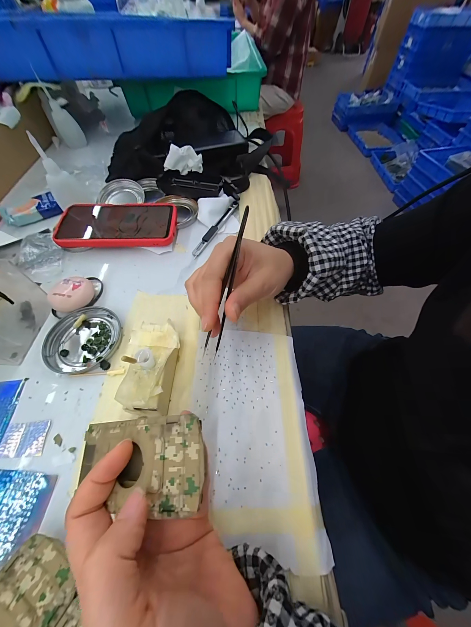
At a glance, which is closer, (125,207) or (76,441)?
(76,441)

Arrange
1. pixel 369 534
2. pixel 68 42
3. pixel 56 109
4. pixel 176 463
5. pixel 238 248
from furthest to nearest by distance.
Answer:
pixel 56 109
pixel 68 42
pixel 369 534
pixel 238 248
pixel 176 463

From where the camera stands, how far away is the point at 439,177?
1420mm

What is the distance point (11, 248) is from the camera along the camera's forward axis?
0.316 metres

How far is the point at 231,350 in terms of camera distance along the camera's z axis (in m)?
0.241

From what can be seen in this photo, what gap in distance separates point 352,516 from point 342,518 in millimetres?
13

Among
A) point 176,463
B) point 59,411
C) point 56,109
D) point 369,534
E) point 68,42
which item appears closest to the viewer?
point 176,463

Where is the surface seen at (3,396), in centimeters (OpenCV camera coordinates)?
(-23.2, 8.3, 21.8)

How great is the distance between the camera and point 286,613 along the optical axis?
0.099 meters

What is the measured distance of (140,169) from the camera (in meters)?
0.394

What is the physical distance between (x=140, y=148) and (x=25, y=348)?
375 mm

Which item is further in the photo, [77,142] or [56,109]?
[77,142]

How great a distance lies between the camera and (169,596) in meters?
0.097

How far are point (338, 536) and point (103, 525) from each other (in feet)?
1.012

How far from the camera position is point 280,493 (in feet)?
0.580

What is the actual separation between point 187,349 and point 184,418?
0.112 m

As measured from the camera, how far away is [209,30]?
381 millimetres

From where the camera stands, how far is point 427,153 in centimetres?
138.0

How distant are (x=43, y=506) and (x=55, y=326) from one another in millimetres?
167

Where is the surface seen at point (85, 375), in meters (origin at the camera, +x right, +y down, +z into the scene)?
(-0.156, 0.065, 0.227)

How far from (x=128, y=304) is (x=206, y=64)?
1.803 ft

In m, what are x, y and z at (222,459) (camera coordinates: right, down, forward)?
(-0.011, 0.127, 0.189)
